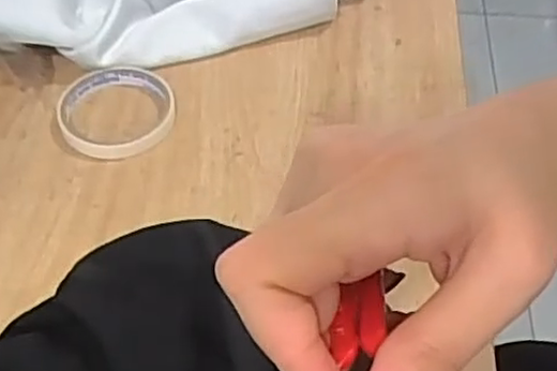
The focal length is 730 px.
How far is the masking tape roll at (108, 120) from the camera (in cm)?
55.5
